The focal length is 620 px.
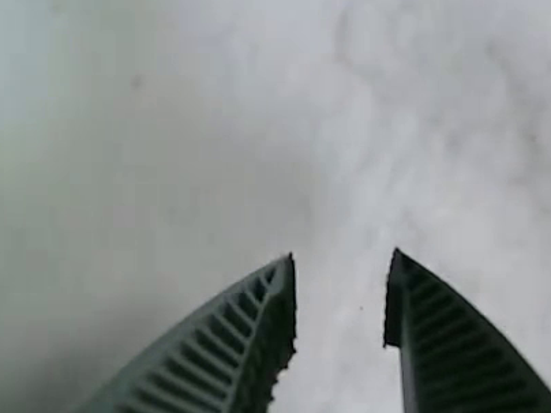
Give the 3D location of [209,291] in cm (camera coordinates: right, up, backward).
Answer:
(-1.6, -2.1, -15.9)

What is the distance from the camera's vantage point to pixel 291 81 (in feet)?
0.511

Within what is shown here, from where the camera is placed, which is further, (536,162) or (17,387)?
(17,387)

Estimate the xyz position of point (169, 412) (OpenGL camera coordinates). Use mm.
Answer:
(-15, -28, -91)

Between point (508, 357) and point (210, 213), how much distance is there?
0.086m

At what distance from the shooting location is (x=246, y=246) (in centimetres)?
15.7

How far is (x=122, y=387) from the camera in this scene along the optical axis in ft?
0.310

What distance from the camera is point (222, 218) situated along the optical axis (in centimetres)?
15.8

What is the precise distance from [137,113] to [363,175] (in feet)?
0.199

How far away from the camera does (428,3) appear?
0.493 feet

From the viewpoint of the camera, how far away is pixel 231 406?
93mm

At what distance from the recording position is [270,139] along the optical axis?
0.157 metres

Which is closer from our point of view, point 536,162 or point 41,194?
point 536,162

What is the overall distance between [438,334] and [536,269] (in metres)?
0.058

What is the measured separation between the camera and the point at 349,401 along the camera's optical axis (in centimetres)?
15.4

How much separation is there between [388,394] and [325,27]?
92mm

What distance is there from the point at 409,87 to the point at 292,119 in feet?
0.100

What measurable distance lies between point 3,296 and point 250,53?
3.50 inches

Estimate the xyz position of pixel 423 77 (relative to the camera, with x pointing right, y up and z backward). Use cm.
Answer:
(3.7, 3.2, -15.0)

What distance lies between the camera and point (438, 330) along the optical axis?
0.101 m
